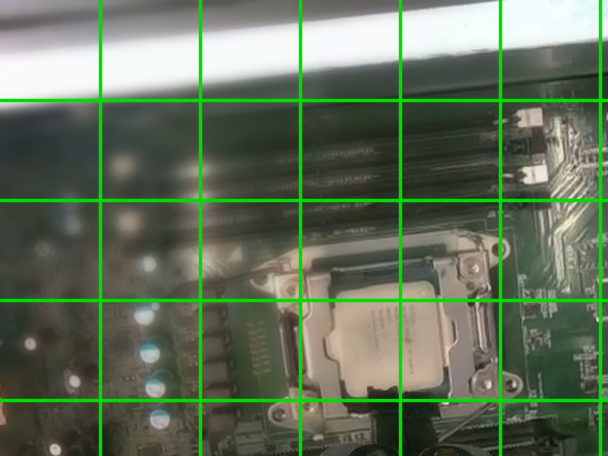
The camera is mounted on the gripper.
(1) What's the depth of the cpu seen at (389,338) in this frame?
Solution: 225 millimeters
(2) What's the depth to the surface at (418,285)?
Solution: 222 millimeters
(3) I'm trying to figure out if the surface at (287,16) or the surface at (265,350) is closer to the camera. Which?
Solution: The surface at (287,16)
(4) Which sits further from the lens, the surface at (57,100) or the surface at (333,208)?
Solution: The surface at (333,208)
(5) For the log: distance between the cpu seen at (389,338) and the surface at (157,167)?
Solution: 111 millimeters
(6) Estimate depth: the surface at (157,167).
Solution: 228 millimeters
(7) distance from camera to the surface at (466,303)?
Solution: 223 millimeters
